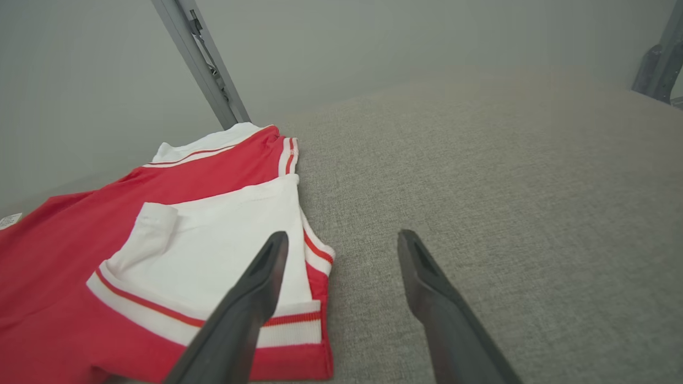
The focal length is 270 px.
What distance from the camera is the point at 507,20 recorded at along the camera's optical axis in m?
0.565

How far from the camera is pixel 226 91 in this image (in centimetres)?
62.5

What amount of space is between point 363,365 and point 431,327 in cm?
5.1

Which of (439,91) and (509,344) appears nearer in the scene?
(509,344)

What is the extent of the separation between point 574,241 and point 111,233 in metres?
0.317

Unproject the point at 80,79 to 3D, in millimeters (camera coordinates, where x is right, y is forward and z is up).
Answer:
(-552, 568, 239)

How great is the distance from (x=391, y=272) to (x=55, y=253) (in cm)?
27.0

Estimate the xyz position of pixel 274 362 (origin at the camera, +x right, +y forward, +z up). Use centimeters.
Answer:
(-2.9, 10.9, -7.3)

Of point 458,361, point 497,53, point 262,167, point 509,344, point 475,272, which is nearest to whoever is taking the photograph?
point 458,361

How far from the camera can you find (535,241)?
140 mm

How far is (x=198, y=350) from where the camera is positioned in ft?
0.188

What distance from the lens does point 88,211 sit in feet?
0.824

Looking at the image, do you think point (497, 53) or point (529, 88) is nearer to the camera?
point (529, 88)

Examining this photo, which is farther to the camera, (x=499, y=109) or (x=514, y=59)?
(x=514, y=59)

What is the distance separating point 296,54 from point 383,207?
519mm

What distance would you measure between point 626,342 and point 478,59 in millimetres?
644

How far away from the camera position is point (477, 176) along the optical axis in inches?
7.36

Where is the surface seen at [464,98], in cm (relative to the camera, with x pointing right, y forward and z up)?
(12.4, 28.3, 9.4)

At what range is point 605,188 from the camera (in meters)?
0.154

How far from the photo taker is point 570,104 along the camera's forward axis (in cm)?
23.2

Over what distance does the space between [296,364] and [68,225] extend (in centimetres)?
27.5

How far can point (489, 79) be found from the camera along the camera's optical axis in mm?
310

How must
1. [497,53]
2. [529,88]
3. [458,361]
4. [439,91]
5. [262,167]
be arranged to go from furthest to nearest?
[497,53] → [439,91] → [529,88] → [262,167] → [458,361]
